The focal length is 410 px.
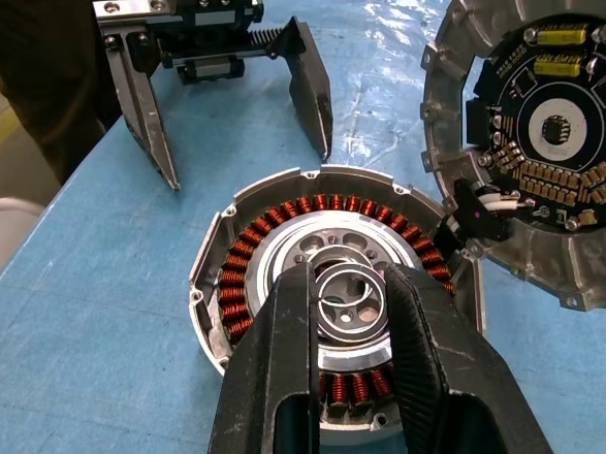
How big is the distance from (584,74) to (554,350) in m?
0.105

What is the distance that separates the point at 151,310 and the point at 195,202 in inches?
2.28

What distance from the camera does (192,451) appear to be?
13.1 cm

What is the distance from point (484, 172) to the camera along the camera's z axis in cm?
13.0

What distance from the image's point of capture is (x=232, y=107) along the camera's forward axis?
0.243 metres

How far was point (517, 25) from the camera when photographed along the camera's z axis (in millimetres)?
106

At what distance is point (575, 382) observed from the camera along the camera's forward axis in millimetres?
147

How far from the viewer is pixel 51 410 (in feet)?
0.449

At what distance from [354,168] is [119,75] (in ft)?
0.381

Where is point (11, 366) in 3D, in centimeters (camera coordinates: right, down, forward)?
(-10.5, 5.0, 14.5)

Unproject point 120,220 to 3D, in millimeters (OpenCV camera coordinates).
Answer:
(-84, -3, 187)

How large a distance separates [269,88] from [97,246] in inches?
5.65

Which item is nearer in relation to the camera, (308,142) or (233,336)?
(233,336)

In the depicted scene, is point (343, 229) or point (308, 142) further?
point (308, 142)

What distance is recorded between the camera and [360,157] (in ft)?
0.714

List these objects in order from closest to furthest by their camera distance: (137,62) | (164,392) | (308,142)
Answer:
(164,392), (137,62), (308,142)

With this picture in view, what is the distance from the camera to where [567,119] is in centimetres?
10.6

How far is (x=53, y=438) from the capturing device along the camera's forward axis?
0.132 meters

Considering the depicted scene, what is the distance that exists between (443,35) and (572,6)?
0.112 feet

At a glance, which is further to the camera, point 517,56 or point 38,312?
point 38,312

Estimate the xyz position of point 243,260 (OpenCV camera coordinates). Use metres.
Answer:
(-0.020, 0.012, 0.139)

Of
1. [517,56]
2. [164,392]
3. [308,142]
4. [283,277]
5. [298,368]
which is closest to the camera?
[298,368]

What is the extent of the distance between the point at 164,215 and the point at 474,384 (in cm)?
16.2
